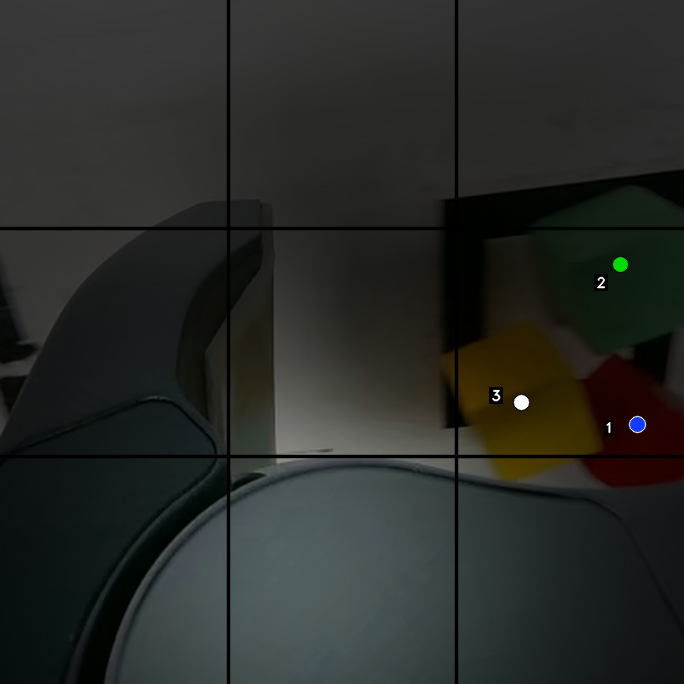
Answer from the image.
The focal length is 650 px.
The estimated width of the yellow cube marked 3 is 39 mm.
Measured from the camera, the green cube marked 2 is 209 mm away.
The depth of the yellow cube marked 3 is 233 mm.
